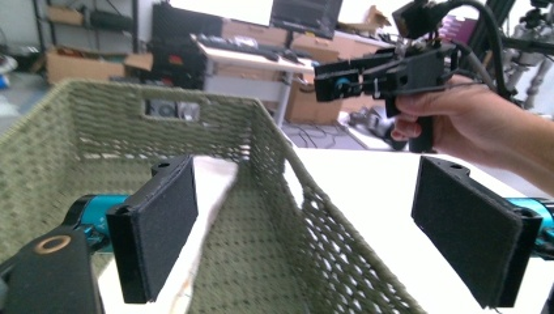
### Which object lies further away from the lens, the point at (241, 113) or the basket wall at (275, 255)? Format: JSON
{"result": "point at (241, 113)"}

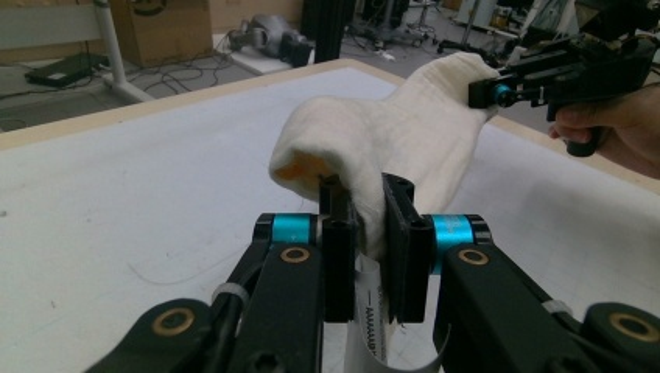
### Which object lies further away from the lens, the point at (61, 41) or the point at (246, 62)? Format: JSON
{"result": "point at (246, 62)"}

